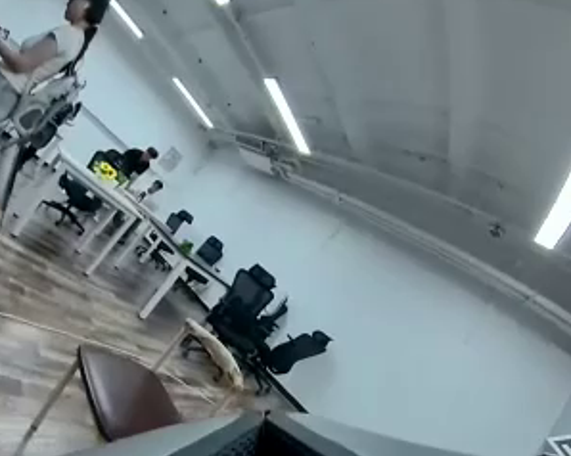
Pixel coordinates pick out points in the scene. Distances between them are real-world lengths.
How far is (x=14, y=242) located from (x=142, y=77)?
430.0 cm

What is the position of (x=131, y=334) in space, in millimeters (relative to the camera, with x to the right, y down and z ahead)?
(-1197, 810, 1967)

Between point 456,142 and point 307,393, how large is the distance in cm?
364.1

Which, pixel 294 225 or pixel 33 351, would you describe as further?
pixel 294 225

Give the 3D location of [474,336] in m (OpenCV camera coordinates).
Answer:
(2.326, 1.247, 3.085)

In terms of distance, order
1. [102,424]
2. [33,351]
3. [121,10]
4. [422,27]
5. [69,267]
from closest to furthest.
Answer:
[102,424]
[33,351]
[69,267]
[422,27]
[121,10]

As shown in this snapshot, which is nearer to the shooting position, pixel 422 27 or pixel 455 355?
pixel 422 27

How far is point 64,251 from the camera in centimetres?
229.1

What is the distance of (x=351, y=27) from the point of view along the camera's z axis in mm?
2956

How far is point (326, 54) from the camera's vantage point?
3.462 meters

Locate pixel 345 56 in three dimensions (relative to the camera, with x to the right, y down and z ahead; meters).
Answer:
(0.746, -2.089, 3.335)

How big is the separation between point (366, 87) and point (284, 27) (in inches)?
50.51

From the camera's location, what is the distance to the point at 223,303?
2.795 metres

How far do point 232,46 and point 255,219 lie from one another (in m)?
2.845

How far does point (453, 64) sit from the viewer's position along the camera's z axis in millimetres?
2611

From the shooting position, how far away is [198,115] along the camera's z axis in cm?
557.3

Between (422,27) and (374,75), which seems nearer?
(422,27)

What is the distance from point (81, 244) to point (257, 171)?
3930 millimetres

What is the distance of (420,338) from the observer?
3301 millimetres

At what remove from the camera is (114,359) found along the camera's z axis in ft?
2.676

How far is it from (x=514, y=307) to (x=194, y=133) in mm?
6109

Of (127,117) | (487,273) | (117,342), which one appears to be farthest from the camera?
(127,117)

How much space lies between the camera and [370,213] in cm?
396.3
